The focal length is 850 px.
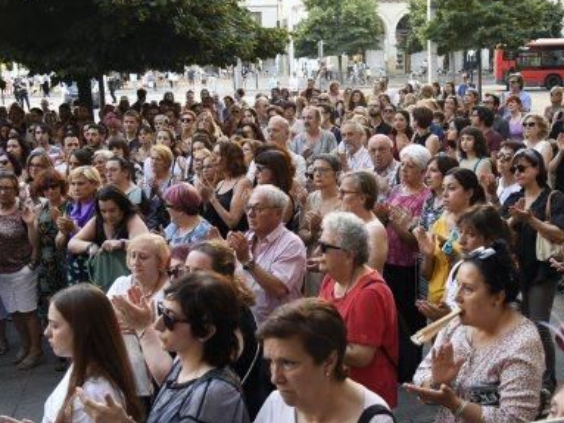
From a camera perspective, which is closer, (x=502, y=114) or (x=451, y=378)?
(x=451, y=378)

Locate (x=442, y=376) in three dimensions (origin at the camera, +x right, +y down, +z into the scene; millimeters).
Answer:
(672, 691, 3496)

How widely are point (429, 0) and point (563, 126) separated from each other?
30.8m

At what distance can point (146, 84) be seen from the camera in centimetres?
6258

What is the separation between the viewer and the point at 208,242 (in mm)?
4839

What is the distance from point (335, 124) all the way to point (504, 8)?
26.0 m

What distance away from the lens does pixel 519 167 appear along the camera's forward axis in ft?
22.1

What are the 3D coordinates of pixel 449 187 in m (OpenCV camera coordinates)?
(1.23, -0.17, 6.18)

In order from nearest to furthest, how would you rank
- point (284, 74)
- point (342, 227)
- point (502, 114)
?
point (342, 227)
point (502, 114)
point (284, 74)

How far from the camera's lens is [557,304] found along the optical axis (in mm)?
8548

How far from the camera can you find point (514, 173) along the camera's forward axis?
6977 millimetres

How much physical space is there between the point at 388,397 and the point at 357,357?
16.7 inches

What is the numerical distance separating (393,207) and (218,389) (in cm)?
398

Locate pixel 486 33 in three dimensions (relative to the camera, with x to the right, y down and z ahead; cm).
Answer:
(928, -807, 3840)

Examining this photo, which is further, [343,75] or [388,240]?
[343,75]

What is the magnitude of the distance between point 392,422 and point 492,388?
718 millimetres

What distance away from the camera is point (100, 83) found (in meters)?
21.3

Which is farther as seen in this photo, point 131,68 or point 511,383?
point 131,68

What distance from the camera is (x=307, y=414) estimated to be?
10.3 feet

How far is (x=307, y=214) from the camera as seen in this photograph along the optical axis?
7233 mm

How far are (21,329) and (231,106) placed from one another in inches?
423

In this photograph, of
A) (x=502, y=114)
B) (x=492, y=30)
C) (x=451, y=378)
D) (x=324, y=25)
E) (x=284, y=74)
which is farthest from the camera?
(x=284, y=74)

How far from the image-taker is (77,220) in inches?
306
